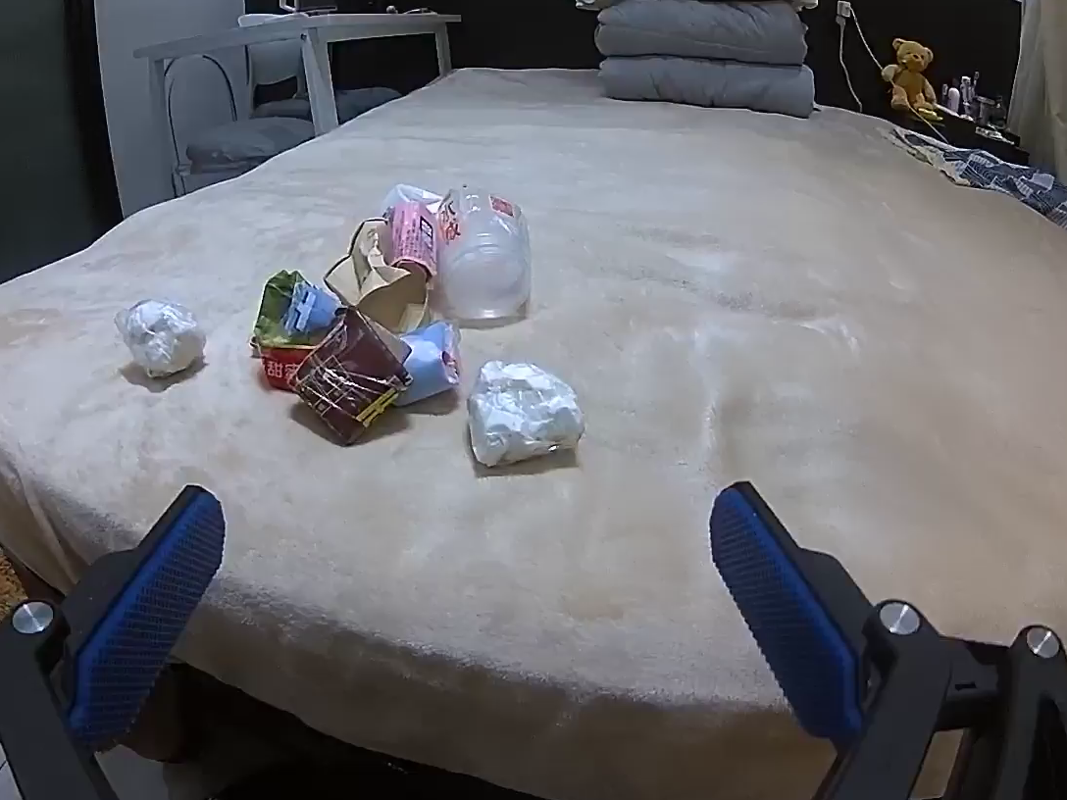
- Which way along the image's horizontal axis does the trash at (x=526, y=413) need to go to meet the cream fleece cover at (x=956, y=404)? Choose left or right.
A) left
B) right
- B) right
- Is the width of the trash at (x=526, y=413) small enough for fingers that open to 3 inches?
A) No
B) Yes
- B) Yes
